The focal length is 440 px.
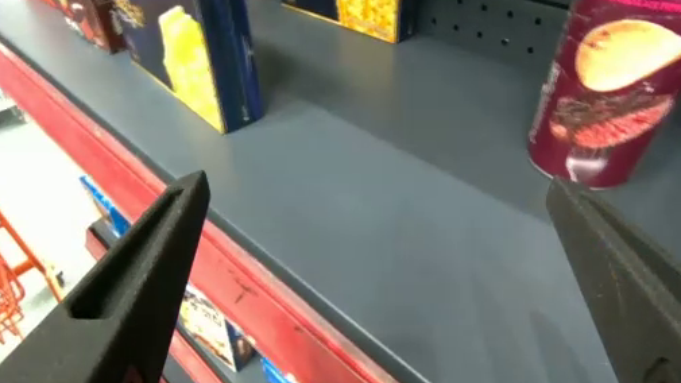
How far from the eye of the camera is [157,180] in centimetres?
31.7

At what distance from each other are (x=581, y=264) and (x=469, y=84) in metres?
0.307

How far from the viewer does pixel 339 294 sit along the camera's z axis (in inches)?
9.29

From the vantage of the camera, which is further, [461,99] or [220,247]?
[461,99]

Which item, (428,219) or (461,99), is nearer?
(428,219)

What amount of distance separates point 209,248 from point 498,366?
17.8 cm

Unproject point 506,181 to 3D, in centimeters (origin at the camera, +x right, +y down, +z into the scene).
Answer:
(11.3, -0.7, 29.9)

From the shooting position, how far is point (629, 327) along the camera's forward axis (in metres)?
0.087

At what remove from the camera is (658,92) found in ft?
0.807

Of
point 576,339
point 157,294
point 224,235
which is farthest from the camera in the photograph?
point 224,235

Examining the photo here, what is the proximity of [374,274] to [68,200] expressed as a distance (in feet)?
5.067

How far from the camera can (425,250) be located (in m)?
0.258

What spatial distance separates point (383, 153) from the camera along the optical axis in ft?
1.051

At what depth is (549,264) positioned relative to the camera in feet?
0.820

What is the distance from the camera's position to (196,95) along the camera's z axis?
0.342 metres

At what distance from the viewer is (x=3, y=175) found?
5.178 feet

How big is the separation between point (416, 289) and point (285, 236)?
0.274 ft

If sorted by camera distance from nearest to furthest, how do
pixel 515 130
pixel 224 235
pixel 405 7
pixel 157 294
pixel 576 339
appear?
1. pixel 157 294
2. pixel 576 339
3. pixel 224 235
4. pixel 515 130
5. pixel 405 7

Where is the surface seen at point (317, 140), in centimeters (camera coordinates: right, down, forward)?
(-1.7, -3.8, 33.2)

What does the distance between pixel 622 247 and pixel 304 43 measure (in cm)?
40.0

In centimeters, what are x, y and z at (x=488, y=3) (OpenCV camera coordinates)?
(13.5, -17.2, 40.2)

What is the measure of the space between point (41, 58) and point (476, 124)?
416mm
